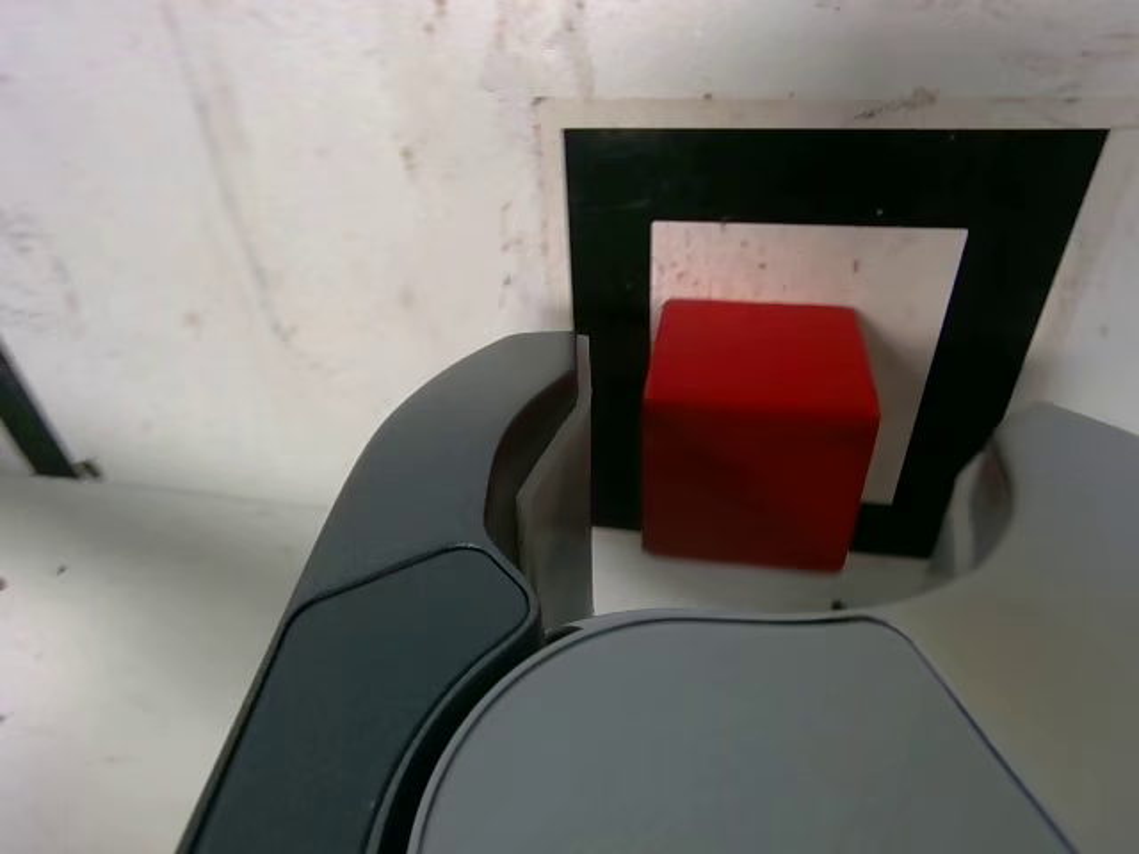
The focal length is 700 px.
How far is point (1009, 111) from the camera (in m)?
0.121
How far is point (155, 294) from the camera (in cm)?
18.0
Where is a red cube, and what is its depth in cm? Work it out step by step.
Position in the image: (760, 433)
Edge pixels: (643, 425), (874, 442)
Size in pixels = sqrt((874 - 643)**2 + (442 - 425)**2) = 232 px
Real size ~ 4.0 cm
Depth = focal length * real size / size in pixels = 700 * 4.0 / 232 = 12.1 cm
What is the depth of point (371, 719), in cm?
6.1
